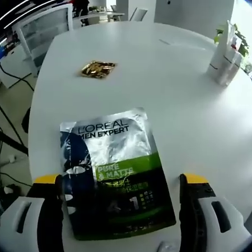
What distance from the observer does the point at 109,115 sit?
0.149m

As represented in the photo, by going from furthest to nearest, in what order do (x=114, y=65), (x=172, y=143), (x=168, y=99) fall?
(x=114, y=65), (x=168, y=99), (x=172, y=143)

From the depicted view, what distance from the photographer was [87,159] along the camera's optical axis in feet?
0.385

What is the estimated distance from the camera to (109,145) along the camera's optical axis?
0.128 m

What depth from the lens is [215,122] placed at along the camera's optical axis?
0.504ft

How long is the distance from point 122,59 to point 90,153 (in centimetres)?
21.2

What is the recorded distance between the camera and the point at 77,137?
13.0cm

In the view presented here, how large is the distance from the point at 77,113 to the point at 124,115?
0.068 m

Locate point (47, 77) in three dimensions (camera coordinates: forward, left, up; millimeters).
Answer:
(198, 185, 115)

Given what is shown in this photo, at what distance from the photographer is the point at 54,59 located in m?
0.245

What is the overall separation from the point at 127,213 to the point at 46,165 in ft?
0.371

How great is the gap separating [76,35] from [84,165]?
1.915 feet

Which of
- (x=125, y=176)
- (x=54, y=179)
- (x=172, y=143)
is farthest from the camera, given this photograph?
(x=172, y=143)

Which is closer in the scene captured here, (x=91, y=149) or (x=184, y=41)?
(x=91, y=149)

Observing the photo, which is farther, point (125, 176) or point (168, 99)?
point (168, 99)

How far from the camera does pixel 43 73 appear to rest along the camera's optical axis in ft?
0.684

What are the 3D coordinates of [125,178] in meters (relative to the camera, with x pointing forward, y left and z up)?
(0.109, 0.000, -0.055)

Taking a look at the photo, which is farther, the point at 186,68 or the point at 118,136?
the point at 186,68

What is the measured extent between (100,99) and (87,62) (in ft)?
0.435

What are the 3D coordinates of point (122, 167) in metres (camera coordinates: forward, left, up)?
(0.115, 0.003, -0.044)

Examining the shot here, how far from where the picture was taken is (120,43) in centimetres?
28.6

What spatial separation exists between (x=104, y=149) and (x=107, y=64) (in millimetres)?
183

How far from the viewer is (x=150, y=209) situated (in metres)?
0.093
